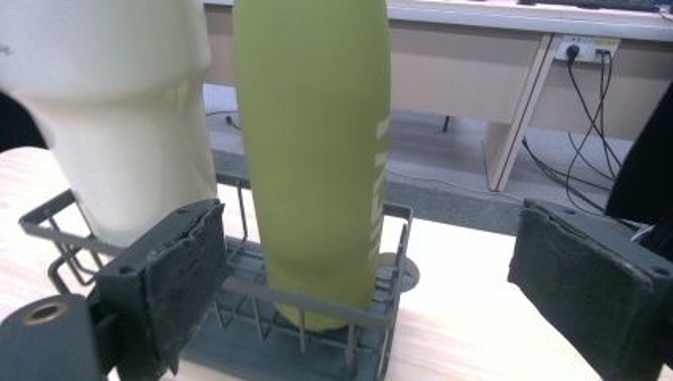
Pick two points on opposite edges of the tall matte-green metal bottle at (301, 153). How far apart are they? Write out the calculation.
Physical size ≈ 6.3 cm
Opposite edges: (246, 153), (386, 153)
Apparent size = 386 - 246 = 140 px
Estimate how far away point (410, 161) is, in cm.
181.7
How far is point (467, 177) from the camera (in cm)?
171.0
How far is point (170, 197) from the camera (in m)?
0.192
